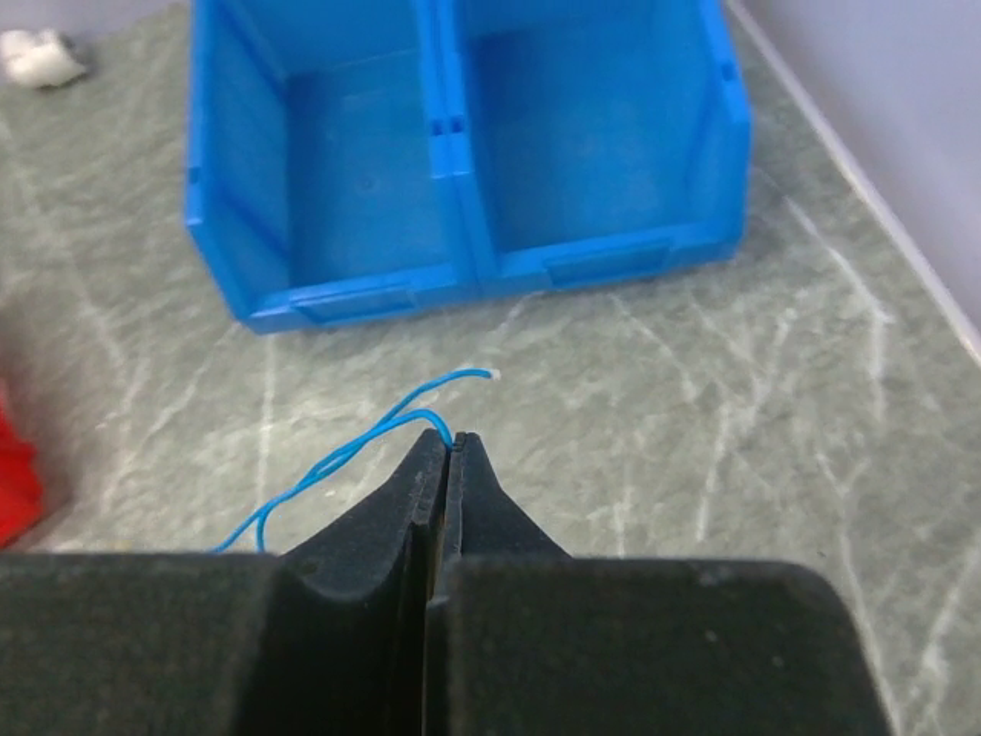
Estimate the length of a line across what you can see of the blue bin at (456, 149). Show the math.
Physical size ≈ 30.5 cm
Opposite edges: (189, 166), (747, 166)
Size in pixels = 747 - 189 = 558 px
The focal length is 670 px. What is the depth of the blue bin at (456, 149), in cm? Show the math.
Depth = focal length · physical size / size in pixels = 670 · 30.5 / 558 = 36.6 cm
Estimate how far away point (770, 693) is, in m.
0.029
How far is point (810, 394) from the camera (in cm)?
39.5
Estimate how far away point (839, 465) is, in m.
0.381
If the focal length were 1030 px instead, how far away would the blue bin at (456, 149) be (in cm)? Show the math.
Depth = focal length · physical size / size in pixels = 1030 · 30.5 / 558 = 56.3 cm
